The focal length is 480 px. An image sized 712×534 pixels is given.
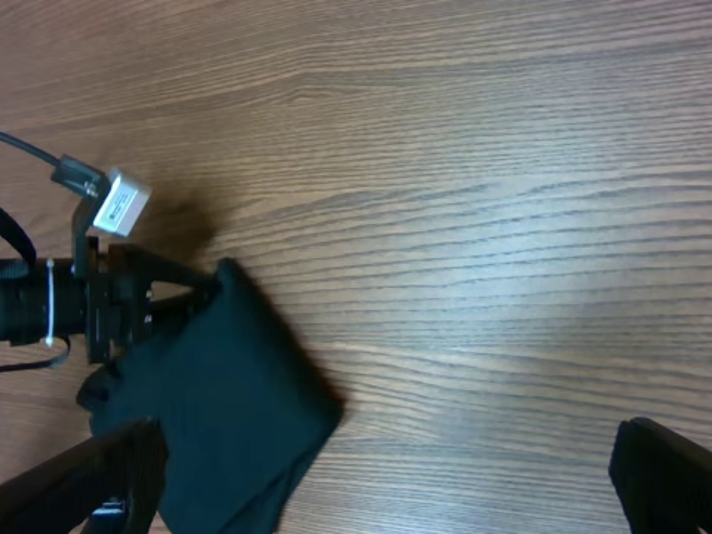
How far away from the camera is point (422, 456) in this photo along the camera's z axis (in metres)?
0.36

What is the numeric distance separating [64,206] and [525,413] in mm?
481

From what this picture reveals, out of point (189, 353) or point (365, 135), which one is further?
point (189, 353)

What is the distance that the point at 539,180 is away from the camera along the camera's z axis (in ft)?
1.08

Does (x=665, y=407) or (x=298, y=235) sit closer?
(x=665, y=407)

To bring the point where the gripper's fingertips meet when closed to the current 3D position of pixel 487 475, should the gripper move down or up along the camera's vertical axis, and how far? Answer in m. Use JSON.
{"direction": "down", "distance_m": 0.117}

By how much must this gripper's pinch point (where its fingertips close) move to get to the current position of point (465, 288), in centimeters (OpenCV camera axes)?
(7.4, -1.9, 25.4)

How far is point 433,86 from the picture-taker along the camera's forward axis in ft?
1.18

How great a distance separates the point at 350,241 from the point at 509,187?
0.13 meters

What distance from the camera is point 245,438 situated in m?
0.40

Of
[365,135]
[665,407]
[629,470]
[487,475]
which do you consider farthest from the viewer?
[365,135]

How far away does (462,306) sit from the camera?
0.35m

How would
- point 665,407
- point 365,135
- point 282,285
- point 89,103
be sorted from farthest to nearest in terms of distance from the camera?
point 89,103 > point 282,285 > point 365,135 > point 665,407

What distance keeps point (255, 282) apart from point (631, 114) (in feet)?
1.03

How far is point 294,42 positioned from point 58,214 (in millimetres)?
306

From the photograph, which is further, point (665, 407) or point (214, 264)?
point (214, 264)

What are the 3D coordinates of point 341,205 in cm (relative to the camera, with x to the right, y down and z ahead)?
(-1.0, -4.9, 38.8)

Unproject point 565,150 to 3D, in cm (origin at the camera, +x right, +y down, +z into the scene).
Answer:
(14.5, -8.0, 32.2)

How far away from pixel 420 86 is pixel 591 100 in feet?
0.40

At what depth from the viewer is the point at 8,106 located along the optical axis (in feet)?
1.78

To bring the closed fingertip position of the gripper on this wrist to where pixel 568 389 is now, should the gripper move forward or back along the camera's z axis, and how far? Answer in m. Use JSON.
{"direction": "forward", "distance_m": 0.226}

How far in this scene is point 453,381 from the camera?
35.2 cm

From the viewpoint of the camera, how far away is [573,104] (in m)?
0.32

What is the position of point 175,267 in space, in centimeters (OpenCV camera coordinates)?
(-14.0, 0.1, 38.5)

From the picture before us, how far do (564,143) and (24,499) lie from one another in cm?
33.9

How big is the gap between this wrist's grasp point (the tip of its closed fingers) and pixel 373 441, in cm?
30.1

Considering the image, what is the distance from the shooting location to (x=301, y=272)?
15.83 inches
